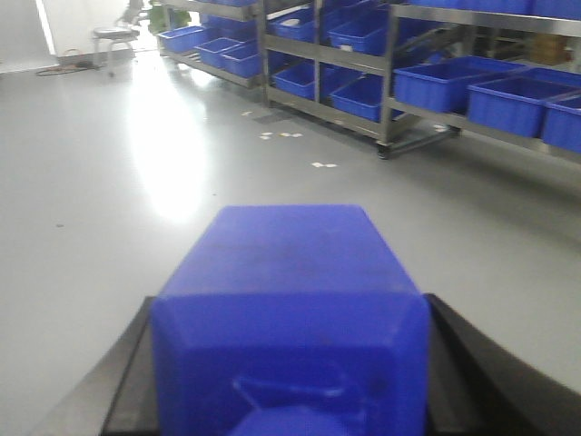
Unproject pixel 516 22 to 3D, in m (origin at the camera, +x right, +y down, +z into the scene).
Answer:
(0.925, -0.748, 1.862)

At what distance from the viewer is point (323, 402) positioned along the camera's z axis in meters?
0.07

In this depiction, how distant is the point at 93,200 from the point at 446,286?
1750 millimetres

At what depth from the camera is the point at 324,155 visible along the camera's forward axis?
2709 mm

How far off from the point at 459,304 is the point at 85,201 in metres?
1.84

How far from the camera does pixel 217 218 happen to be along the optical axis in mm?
123

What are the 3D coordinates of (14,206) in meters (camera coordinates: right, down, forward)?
(-1.396, 0.015, 2.282)

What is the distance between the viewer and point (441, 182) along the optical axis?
232.5 cm

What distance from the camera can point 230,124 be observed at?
3.28 m

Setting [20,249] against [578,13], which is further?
[20,249]

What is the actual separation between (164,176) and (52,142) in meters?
1.07

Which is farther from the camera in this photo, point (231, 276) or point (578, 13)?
point (578, 13)

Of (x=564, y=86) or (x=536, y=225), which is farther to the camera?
(x=564, y=86)

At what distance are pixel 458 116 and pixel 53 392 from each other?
1970 mm

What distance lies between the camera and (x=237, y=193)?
231.8cm

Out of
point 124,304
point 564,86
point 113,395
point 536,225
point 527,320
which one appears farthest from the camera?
point 564,86

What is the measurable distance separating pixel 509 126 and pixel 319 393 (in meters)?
2.13

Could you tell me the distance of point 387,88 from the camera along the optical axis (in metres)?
2.51

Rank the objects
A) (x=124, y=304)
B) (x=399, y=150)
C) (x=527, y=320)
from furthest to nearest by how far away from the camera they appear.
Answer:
(x=399, y=150)
(x=124, y=304)
(x=527, y=320)

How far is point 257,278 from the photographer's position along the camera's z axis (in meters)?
0.09

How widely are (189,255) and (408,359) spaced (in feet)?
0.17

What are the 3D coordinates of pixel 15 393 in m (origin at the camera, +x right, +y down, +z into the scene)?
(-0.787, 0.544, 1.287)

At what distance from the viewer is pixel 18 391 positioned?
129.6cm
